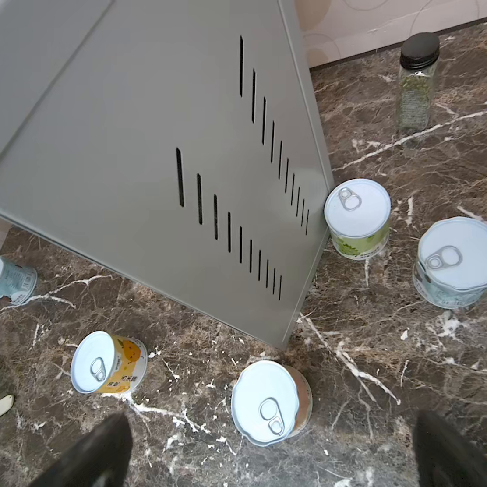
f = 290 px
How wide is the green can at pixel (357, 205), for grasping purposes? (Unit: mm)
About 70 millimeters.

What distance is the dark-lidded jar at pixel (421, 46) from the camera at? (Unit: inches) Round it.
About 14 inches from the camera.

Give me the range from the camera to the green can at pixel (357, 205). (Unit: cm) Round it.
Roughly 35 centimeters from the viewpoint.

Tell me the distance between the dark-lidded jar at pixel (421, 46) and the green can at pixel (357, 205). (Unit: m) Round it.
Around 0.19 meters.

